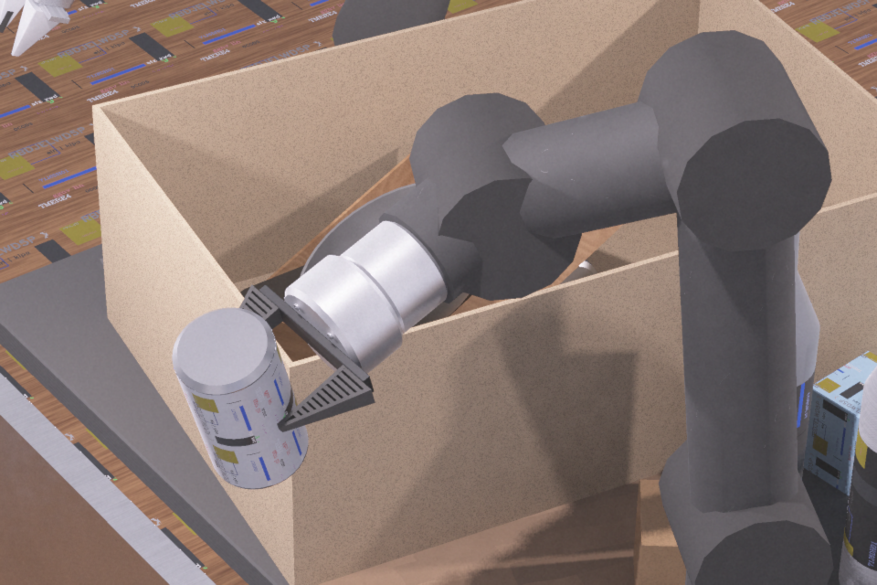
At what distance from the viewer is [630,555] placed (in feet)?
7.017

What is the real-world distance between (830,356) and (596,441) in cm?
22.3

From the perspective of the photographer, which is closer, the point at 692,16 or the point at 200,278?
the point at 200,278

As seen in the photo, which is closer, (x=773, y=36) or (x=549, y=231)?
(x=549, y=231)

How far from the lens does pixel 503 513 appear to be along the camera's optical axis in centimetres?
216.0

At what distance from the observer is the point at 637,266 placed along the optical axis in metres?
2.080

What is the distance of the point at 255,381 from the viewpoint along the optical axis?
1.682 meters

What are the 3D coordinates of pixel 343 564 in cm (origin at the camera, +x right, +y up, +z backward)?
(-7.4, -21.2, -210.7)

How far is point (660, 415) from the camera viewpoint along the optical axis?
218.4 cm

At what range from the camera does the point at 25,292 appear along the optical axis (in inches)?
95.12

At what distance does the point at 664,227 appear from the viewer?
8.226ft

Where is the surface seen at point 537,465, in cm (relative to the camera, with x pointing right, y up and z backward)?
(7.9, -13.8, -214.9)

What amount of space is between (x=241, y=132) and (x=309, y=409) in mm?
655

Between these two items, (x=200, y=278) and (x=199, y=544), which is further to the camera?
(x=199, y=544)

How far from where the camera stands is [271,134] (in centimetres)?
235.5

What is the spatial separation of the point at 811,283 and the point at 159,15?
264.2 centimetres

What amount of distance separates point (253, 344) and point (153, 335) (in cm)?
59.1
